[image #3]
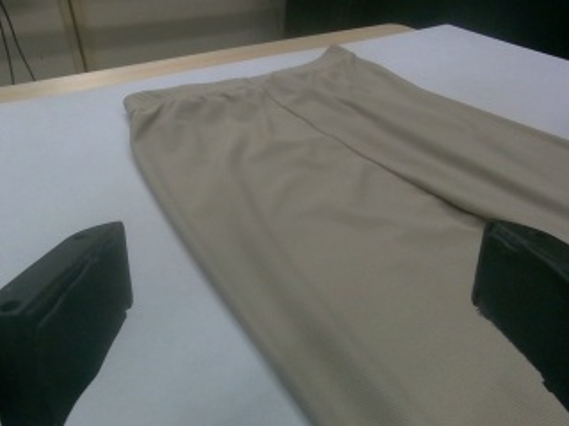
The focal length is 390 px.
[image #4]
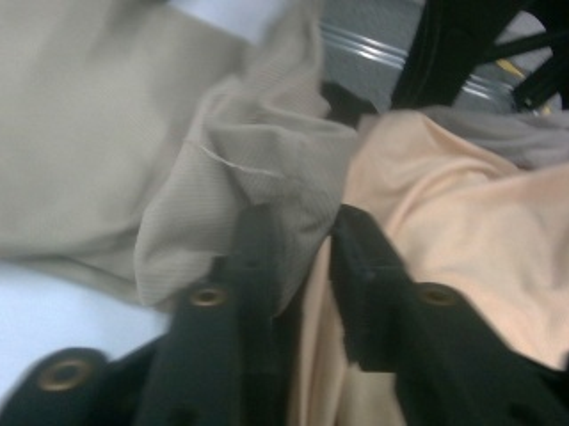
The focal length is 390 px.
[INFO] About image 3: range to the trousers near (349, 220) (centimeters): 24.4
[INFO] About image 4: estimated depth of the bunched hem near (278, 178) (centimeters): 10.4
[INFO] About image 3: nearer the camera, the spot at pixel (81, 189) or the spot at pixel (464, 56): spot at pixel (81, 189)
